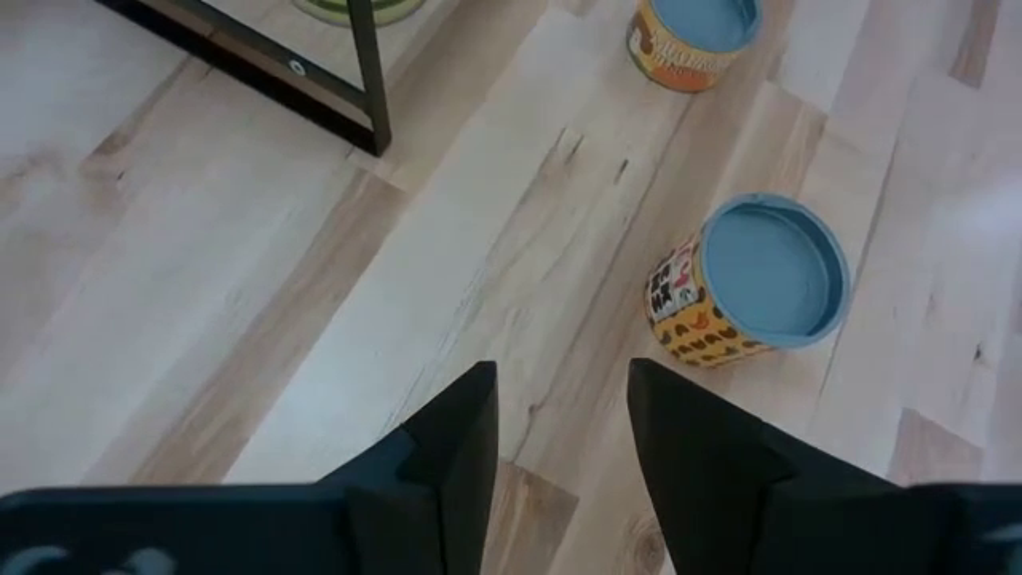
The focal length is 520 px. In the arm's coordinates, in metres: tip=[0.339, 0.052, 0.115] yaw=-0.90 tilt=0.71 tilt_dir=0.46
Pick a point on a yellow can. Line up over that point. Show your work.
Yellow can: pixel (746, 288)
Spot straight below the gripper: (490, 430)
Gap right in the image ≈ 0.093 m
Gap up in the image ≈ 0.051 m
Image right, in the arm's axes = (cos(yaw), sin(yaw)) = (cos(-0.90), sin(-0.90)) = (0.622, -0.783)
Image up, in the arm's axes = (-sin(yaw), cos(yaw)) = (0.783, 0.622)
Move = gap right × image right + gap up × image up = 0.093 × (0.622, -0.783) + 0.051 × (0.783, 0.622) = (0.098, -0.041) m
New position = tip + move = (0.339, 0.052) + (0.098, -0.041) = (0.437, 0.011) m
Length of the move = √(0.098² + (-0.041)²) = 0.106 m
Lined up before the move (within 0.02 m)? 0.106 ≥ 0.02, so no
